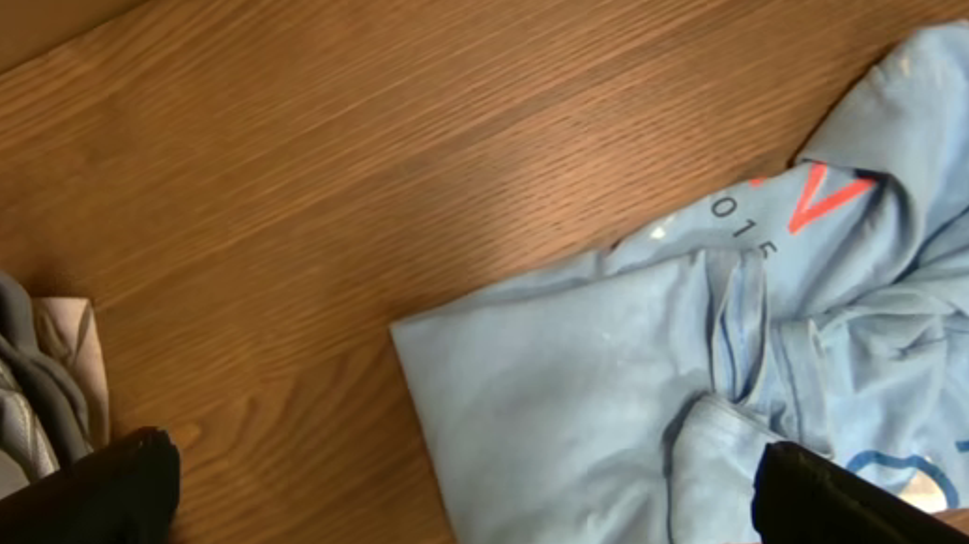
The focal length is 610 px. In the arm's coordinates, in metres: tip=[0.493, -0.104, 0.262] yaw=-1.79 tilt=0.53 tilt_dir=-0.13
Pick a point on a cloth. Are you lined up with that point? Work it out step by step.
Cloth: at (827, 313)
Going straight down, the gripper lands at: (489, 336)
Offset right in the image ≈ 0.188 m
Offset up in the image ≈ 0.016 m
Image right, in the arm's axes = (cos(yaw), sin(yaw)) = (cos(-1.79), sin(-1.79)) = (-0.217, -0.976)
Image up, in the arm's axes = (-sin(yaw), cos(yaw)) = (0.976, -0.217)
Move = offset right · image right + offset up · image up = 0.188 · (-0.217, -0.976) + 0.016 · (0.976, -0.217) = (-0.025, -0.187) m
Target = tip + move = (0.493, -0.104) + (-0.025, -0.187) = (0.468, -0.291) m
Length of the move = √((-0.025)² + (-0.187)²) = 0.189 m
Lined up (within 0.02 m)? 0.189 ≥ 0.02, so no
